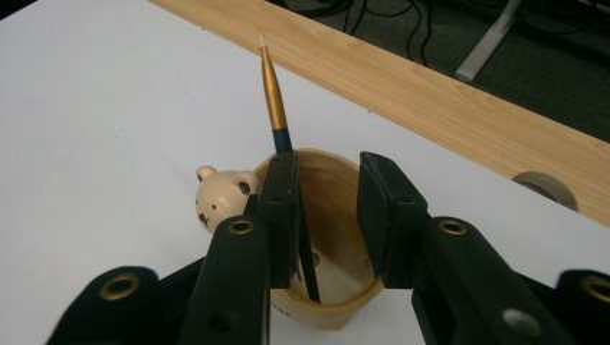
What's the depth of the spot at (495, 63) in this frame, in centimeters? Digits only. 131.5
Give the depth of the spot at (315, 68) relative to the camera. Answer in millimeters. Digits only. 323
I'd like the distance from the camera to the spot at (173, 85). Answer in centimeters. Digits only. 28.9
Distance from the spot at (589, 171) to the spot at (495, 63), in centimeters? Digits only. 129.2
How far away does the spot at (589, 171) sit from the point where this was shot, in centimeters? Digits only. 25.3
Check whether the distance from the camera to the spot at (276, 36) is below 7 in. no
